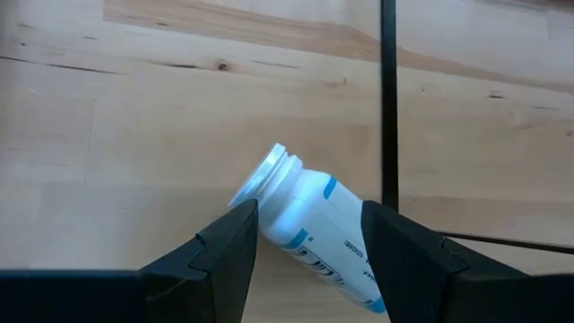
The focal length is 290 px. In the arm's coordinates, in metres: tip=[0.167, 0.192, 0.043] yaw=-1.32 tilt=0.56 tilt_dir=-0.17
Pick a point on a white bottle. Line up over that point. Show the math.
White bottle: at (309, 207)
Going straight down, the gripper lands at: (307, 214)
Error right in the picture: about 0.002 m
Error up in the picture: about 0.003 m
Picture right, in the arm's axes = (cos(yaw), sin(yaw)) = (cos(-1.32), sin(-1.32)) = (0.248, -0.969)
Picture up, in the arm's axes = (-sin(yaw), cos(yaw)) = (0.969, 0.248)
Move = error right * picture right + error up * picture up = 0.002 * (0.248, -0.969) + 0.003 * (0.969, 0.248) = (0.003, -0.001) m
Goal = tip + move = (0.167, 0.192) + (0.003, -0.001) = (0.170, 0.191) m
Length of the move = sqrt(0.003^2 + (-0.001)^2) = 0.003 m
Lined up already (within 0.02 m)? 0.003 < 0.02, so yes
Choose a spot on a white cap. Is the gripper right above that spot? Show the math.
White cap: at (256, 180)
Going straight down, the gripper lands at: (307, 214)
Error right in the picture: about -0.020 m
Error up in the picture: about 0.013 m
Picture right, in the arm's axes = (cos(yaw), sin(yaw)) = (cos(-1.32), sin(-1.32)) = (0.248, -0.969)
Picture up, in the arm's axes = (-sin(yaw), cos(yaw)) = (0.969, 0.248)
Move = error right * picture right + error up * picture up = -0.020 * (0.248, -0.969) + 0.013 * (0.969, 0.248) = (0.008, 0.023) m
Goal = tip + move = (0.167, 0.192) + (0.008, 0.023) = (0.175, 0.215) m
Length of the move = sqrt(0.008^2 + 0.023^2) = 0.024 m
Lined up (within 0.02 m)? 0.024 >= 0.02, so no
